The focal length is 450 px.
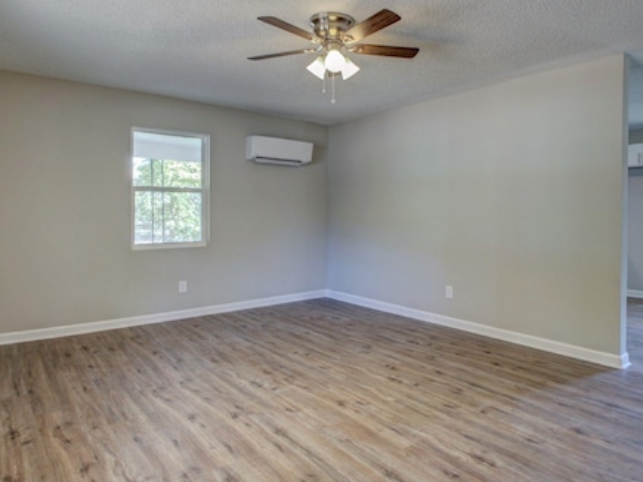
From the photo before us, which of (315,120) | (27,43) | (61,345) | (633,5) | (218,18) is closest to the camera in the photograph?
(633,5)

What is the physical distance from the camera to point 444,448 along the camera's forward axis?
2318 mm

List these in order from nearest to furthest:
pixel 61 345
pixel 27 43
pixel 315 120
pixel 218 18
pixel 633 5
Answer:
pixel 633 5 → pixel 218 18 → pixel 27 43 → pixel 61 345 → pixel 315 120

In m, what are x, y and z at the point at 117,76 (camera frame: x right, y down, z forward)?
(-1.87, -1.54, 4.39)

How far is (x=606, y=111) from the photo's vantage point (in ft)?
10.9

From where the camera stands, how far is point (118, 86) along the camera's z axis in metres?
4.77

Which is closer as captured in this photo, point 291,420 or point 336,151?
point 291,420

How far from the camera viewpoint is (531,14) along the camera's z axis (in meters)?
2.63

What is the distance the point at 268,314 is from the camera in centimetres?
553

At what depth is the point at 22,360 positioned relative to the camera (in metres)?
4.01

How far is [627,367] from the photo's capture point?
332 centimetres

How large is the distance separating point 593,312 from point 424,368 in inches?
58.0

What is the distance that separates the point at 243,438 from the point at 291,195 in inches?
157

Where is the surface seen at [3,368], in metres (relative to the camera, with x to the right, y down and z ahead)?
(-2.38, 0.96, 3.80)

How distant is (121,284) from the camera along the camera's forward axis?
5004 mm

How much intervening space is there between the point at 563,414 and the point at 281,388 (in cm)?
183

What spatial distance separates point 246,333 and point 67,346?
60.4 inches

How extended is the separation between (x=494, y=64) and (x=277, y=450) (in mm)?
3270

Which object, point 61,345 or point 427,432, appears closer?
point 427,432

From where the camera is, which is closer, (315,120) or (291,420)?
(291,420)

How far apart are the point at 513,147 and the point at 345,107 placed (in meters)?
2.13

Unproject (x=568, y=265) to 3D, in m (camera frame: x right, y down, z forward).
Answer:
(2.12, 0.21, 3.65)

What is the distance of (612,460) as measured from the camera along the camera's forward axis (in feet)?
6.92
